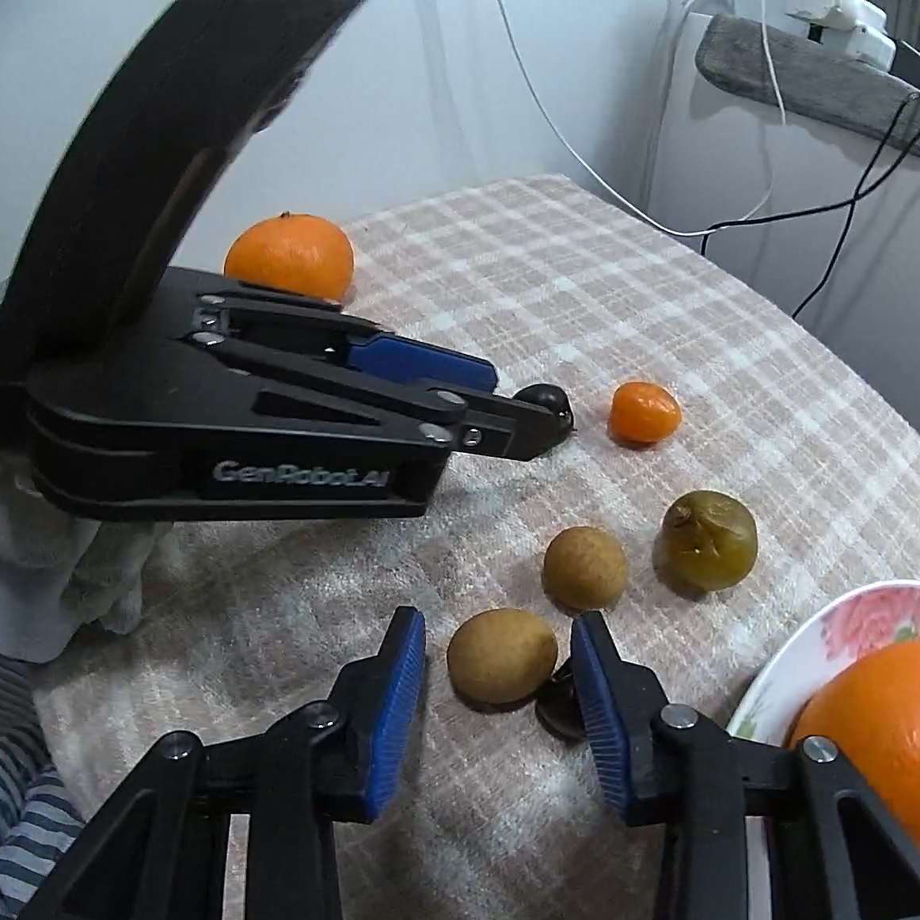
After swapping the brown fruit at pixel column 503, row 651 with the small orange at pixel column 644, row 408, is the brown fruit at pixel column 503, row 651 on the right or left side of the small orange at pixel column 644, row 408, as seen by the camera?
Right.

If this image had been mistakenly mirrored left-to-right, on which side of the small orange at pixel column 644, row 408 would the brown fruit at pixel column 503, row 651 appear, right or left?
Right.

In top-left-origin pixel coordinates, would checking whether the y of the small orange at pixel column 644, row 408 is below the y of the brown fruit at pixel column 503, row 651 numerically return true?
Yes.

